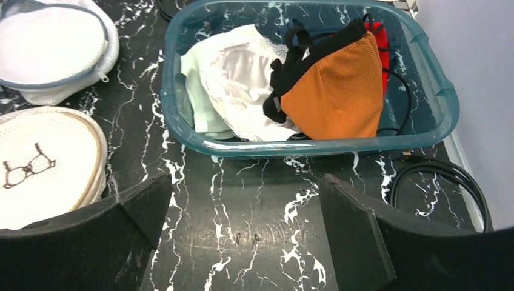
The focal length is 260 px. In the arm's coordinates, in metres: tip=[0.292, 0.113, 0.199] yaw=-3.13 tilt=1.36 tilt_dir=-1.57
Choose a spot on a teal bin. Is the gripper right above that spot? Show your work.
Teal bin: at (209, 17)
Spot straight below the gripper: (241, 235)
Offset right in the image ~ -0.051 m
Offset up in the image ~ 0.290 m
Image right, in the arm's axes = (cos(yaw), sin(yaw)) = (cos(-3.13), sin(-3.13)) = (-1.000, -0.012)
Image up, in the arm's axes = (-sin(yaw), cos(yaw)) = (0.012, -1.000)
Move = offset right * image right + offset up * image up = -0.051 * (-1.000, -0.012) + 0.290 * (0.012, -1.000) = (0.054, -0.289) m
Target = tip + move = (0.292, 0.113) + (0.054, -0.289) = (0.346, -0.176) m
Length of the move = sqrt(0.054**2 + (-0.289)**2) = 0.294 m
Lined up (within 0.02 m)? 0.294 >= 0.02, so no
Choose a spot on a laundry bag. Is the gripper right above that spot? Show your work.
Laundry bag: at (59, 43)
Spot straight below the gripper: (241, 235)
Offset right in the image ~ -0.265 m
Offset up in the image ~ 0.257 m
Image right, in the arm's axes = (cos(yaw), sin(yaw)) = (cos(-3.13), sin(-3.13)) = (-1.000, -0.012)
Image up, in the arm's axes = (-sin(yaw), cos(yaw)) = (0.012, -1.000)
Move = offset right * image right + offset up * image up = -0.265 * (-1.000, -0.012) + 0.257 * (0.012, -1.000) = (0.268, -0.254) m
Target = tip + move = (0.292, 0.113) + (0.268, -0.254) = (0.560, -0.141) m
Length of the move = sqrt(0.268**2 + (-0.254)**2) = 0.369 m
Lined up (within 0.02 m)? 0.369 >= 0.02, so no
